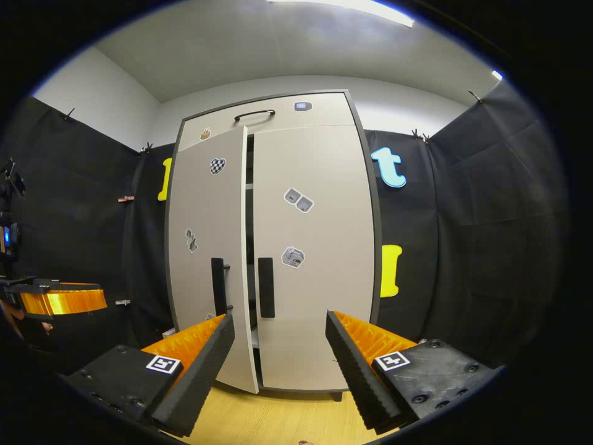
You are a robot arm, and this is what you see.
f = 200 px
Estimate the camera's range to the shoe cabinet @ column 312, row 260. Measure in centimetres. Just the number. 37.1
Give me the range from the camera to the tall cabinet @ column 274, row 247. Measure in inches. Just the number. 14.8
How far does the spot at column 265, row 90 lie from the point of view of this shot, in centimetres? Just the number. 134.4
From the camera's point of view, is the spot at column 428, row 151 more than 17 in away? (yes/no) yes
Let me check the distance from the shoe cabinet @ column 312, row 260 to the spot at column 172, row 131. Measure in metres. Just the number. 1.788
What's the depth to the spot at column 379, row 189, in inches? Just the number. 38.0
